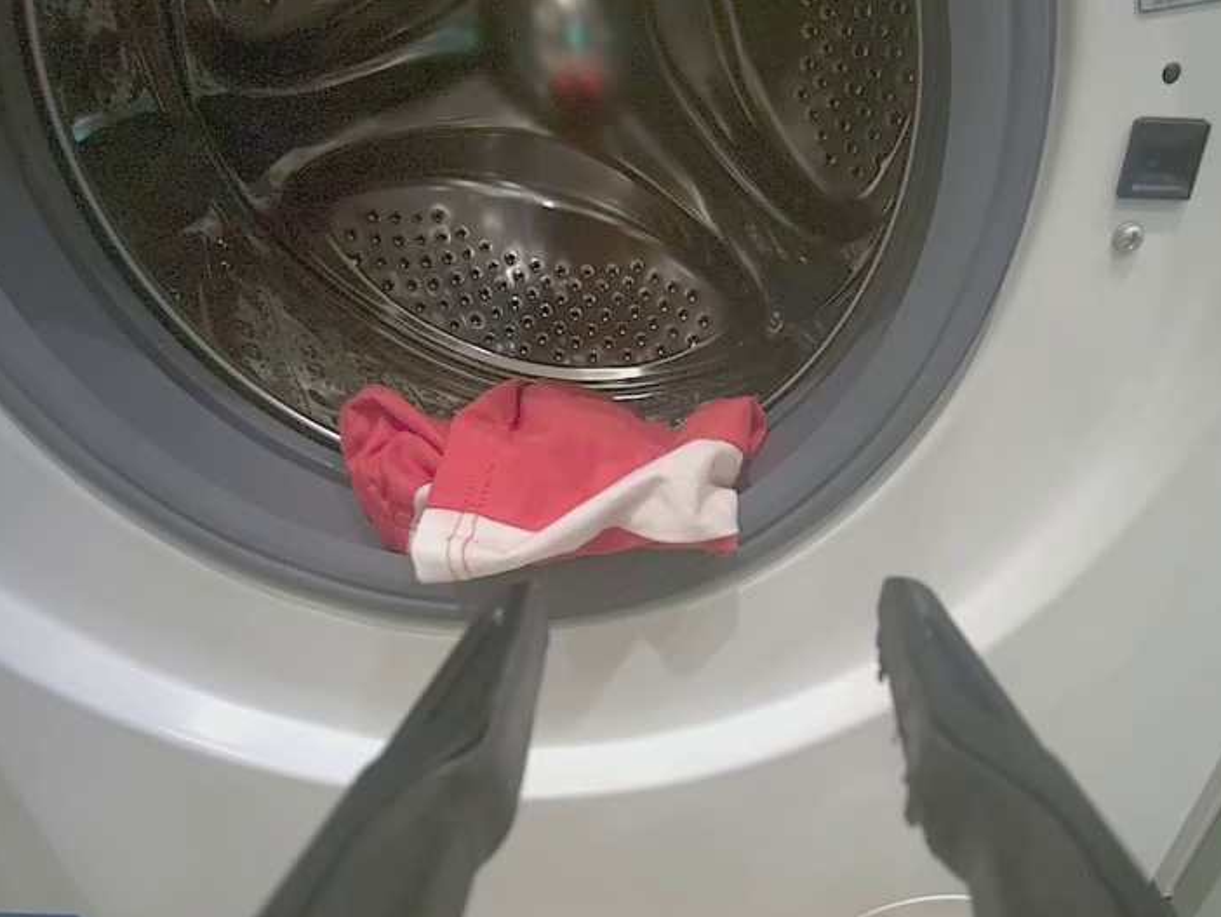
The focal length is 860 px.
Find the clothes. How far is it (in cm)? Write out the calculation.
Location: (550, 475)
Opposite edges: (356, 486), (743, 471)
Size in the image = √((743 − 356)² + (486 − 471)²) = 387 px
Real size ≈ 13.9 cm
Depth = focal length × real size ÷ size in the image = 860 × 13.9 ÷ 387 = 30.9 cm
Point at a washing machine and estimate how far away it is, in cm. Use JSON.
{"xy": [1194, 423], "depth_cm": 27.3}
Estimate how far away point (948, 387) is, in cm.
28.3
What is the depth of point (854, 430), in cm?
28.7
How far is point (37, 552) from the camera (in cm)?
29.3
